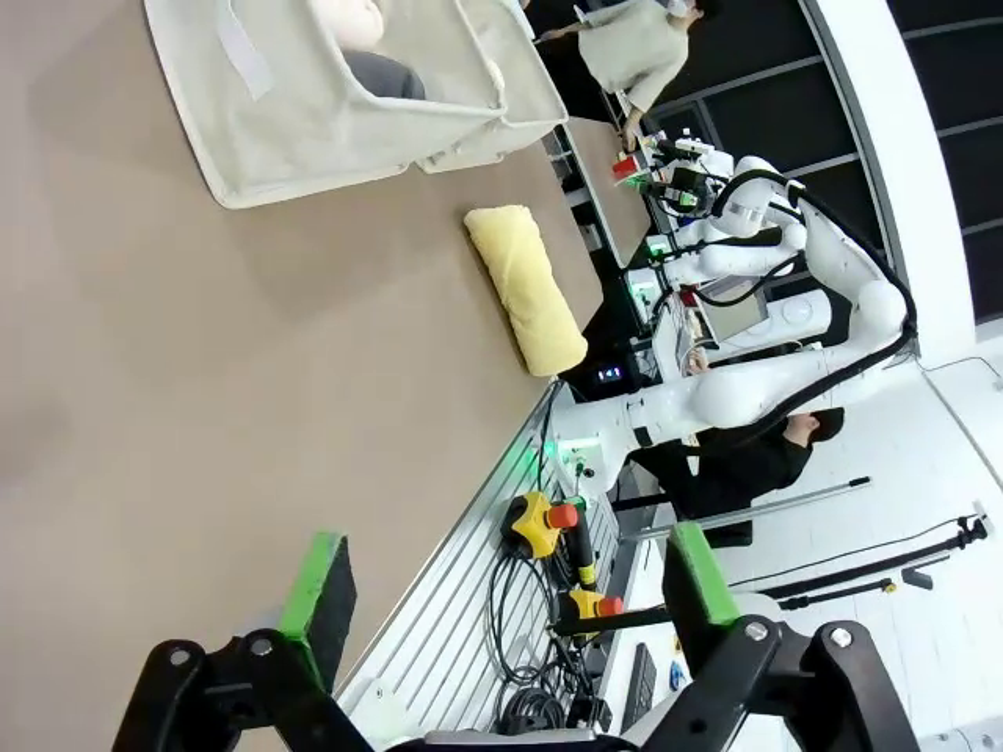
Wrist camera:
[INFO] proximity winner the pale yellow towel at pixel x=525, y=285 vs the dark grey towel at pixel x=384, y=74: The dark grey towel
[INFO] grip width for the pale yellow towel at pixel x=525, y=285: 7.3 centimeters
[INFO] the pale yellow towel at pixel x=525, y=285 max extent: 21.6 centimeters
